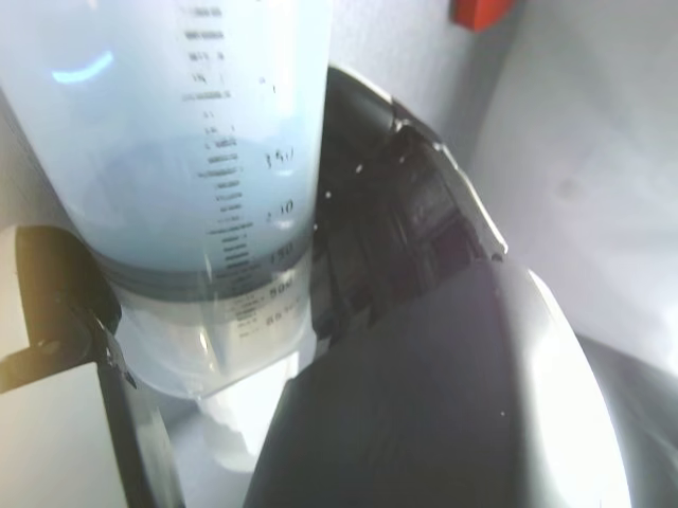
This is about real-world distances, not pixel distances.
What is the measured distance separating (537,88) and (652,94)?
7.8 centimetres

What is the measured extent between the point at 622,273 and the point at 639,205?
0.062 m

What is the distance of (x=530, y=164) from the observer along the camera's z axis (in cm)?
30.1

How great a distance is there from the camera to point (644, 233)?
0.922 ft

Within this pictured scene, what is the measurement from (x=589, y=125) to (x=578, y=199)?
0.198 feet

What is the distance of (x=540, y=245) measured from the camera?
325 millimetres

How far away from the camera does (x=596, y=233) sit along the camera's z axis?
0.298 metres

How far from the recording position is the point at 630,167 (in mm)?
267

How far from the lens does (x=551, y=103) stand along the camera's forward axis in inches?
10.81

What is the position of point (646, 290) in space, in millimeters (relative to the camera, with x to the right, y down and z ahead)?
(253, 24, 298)

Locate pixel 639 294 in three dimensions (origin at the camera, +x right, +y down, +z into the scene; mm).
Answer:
(250, 28, 303)

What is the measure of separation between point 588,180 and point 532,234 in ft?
0.210

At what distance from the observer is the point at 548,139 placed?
28.6 cm

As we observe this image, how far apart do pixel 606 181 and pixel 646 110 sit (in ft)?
0.184

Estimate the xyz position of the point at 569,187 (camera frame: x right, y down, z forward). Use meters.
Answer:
(0.180, -0.065, 0.294)

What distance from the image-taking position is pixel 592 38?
24.8cm

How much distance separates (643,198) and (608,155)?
0.045 m

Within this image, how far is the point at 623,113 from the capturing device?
0.837 ft
